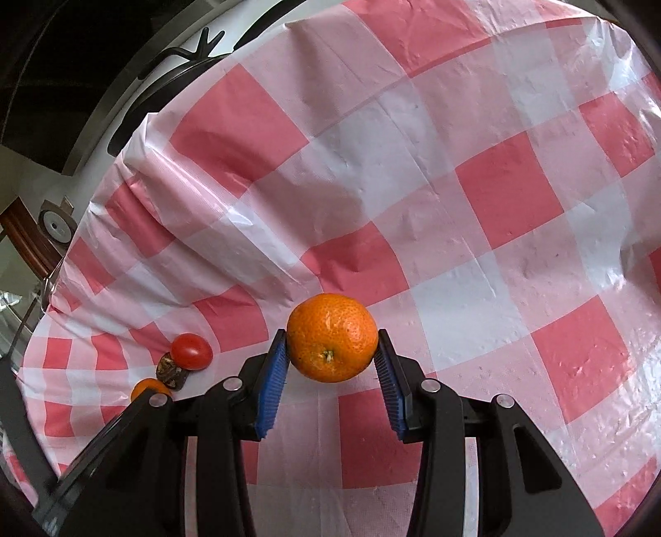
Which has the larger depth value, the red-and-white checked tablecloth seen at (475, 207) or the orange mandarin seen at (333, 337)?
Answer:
The red-and-white checked tablecloth, it's more distant.
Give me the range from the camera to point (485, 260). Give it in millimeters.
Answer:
135 mm, roughly.
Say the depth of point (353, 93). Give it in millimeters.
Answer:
Its depth is about 93 mm.
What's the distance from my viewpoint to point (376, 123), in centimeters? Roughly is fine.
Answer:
It's 10 cm away.
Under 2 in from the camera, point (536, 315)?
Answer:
No
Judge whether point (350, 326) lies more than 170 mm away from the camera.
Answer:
No
